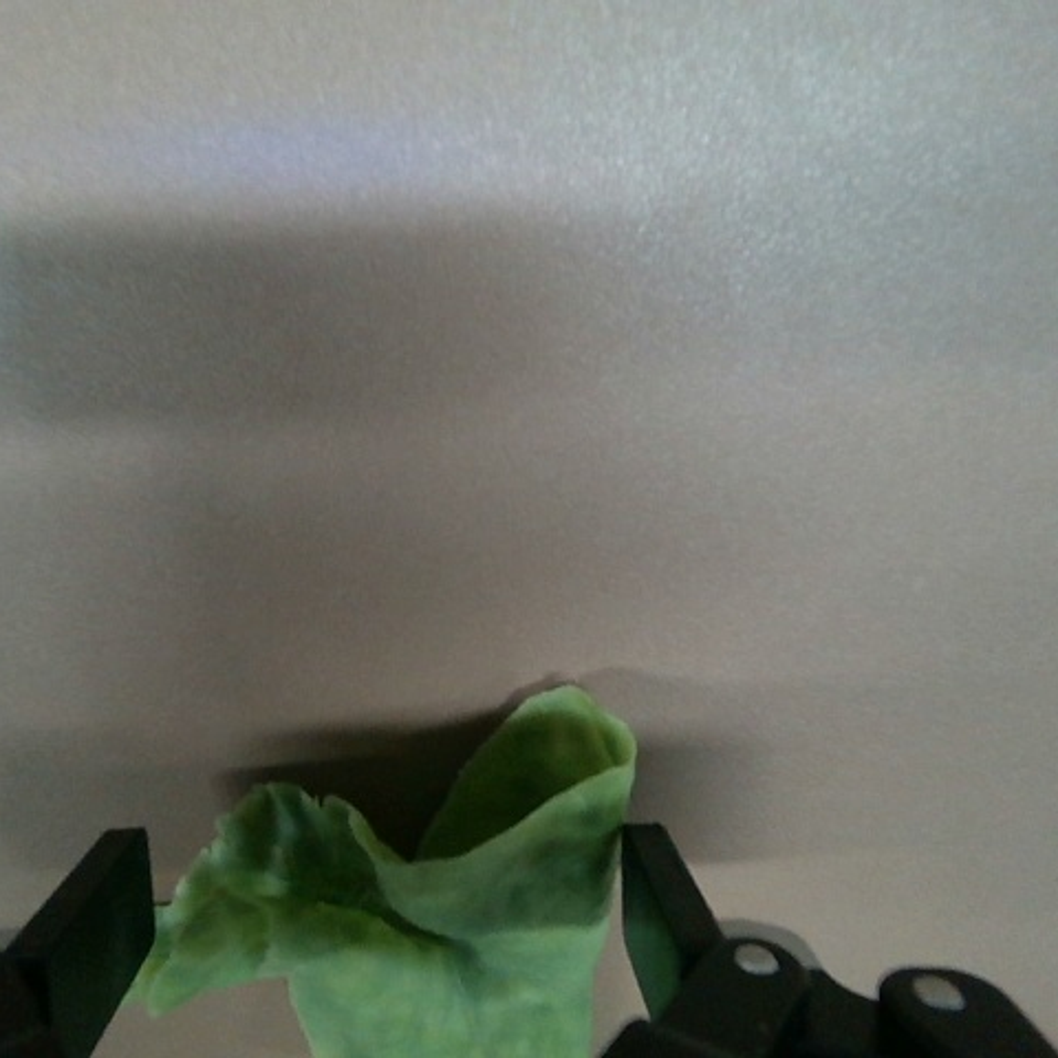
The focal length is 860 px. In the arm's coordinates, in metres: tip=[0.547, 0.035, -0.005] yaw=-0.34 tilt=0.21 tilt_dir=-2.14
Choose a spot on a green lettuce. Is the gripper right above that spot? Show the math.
Green lettuce: at (428, 913)
Where the gripper would land: (388, 842)
Gap right in the picture: about 0.010 m
Gap up in the picture: about 0.009 m (as if seen from straight overhead; perspective puts the point's pixel below the landing spot)
Picture right, in the arm's axes = (cos(yaw), sin(yaw)) = (cos(-0.34), sin(-0.34)) = (0.943, -0.333)
Picture up, in the arm's axes = (-sin(yaw), cos(yaw)) = (0.333, 0.943)
Move = gap right * picture right + gap up * picture up = 0.010 * (0.943, -0.333) + 0.009 * (0.333, 0.943) = (0.012, 0.005) m
Target = tip + move = (0.547, 0.035) + (0.012, 0.005) = (0.559, 0.040) m
Distance to move = sqrt(0.012^2 + 0.005^2) = 0.013 m
Lined up (within 0.02 m)? 0.013 < 0.02, so yes
